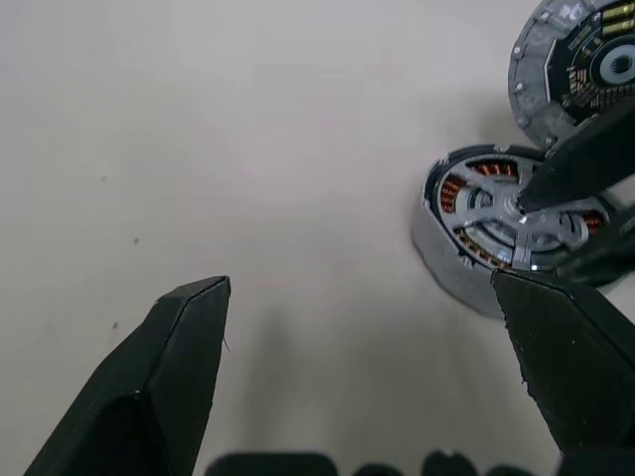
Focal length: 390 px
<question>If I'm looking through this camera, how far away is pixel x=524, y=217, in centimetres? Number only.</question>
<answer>15.6</answer>
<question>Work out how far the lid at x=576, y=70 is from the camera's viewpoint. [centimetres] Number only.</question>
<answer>15.6</answer>
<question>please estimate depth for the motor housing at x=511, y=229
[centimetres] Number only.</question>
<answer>15.4</answer>
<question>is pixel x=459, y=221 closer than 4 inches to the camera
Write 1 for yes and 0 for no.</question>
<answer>0</answer>
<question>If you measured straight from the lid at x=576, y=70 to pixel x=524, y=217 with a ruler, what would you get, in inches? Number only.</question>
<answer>2.5</answer>
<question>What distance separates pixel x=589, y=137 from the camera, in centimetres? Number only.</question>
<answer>13.7</answer>
